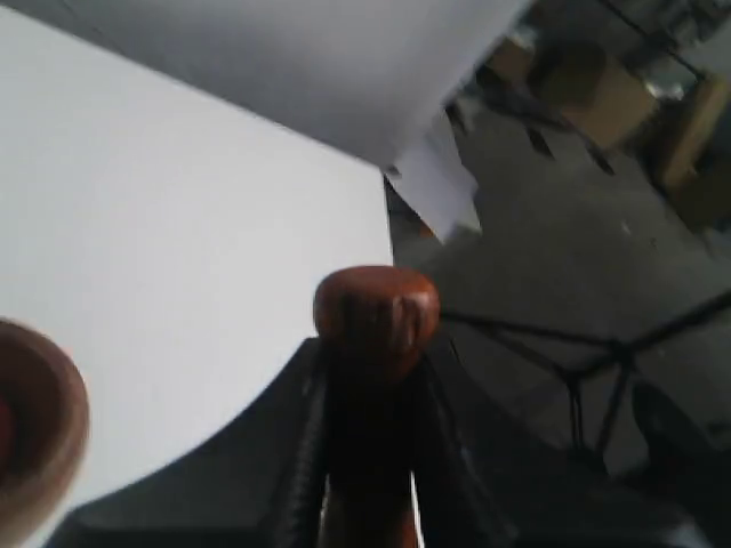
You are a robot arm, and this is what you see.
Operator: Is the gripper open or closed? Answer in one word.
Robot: Closed
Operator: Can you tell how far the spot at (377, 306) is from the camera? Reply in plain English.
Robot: Estimated at 99 millimeters.
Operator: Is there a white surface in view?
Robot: Yes, a large white surface fills much of the left side.
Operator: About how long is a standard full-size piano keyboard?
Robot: About 1.2 metres
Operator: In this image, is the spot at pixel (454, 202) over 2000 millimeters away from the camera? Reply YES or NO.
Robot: NO
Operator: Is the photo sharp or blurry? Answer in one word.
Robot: Blurry
